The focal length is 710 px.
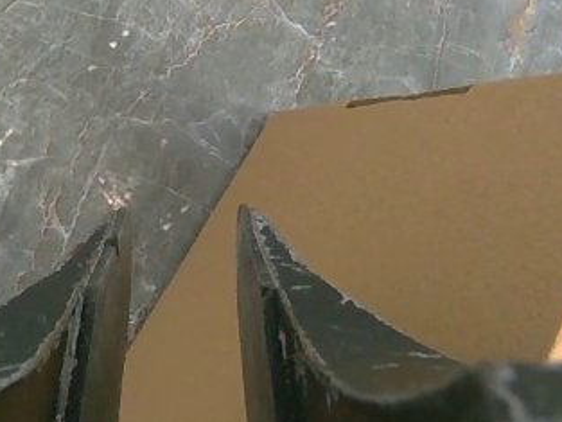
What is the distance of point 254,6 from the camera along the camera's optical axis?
304mm

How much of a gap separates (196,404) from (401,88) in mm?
185

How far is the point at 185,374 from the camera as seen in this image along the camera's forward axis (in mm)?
236

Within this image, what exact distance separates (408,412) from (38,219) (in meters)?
0.24

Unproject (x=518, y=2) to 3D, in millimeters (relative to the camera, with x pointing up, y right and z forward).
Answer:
(107, 121, 368)

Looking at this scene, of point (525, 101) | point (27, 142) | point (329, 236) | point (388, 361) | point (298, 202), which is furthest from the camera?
point (27, 142)

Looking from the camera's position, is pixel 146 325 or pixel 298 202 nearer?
pixel 298 202

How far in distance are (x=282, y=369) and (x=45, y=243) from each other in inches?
8.32

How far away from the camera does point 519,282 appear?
0.15m

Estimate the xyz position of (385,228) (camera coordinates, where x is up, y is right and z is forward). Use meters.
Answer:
(-0.004, 0.027, 0.192)

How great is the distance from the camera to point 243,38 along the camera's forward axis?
302mm

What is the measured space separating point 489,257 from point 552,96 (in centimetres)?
4.6

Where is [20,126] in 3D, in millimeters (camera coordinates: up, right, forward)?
(32, -101, 262)

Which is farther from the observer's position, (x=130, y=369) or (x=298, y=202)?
(x=130, y=369)

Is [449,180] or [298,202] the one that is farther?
[298,202]

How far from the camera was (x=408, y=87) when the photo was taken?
33.9 cm

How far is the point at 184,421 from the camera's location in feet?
0.72

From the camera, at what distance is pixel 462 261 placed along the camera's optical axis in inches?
6.48

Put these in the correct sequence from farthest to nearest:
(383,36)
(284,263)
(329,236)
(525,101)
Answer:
(383,36), (329,236), (525,101), (284,263)

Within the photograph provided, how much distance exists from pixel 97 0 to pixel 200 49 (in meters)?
0.05

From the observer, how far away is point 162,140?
287 mm

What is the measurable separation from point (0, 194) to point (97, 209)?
38mm

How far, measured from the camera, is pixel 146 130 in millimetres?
284
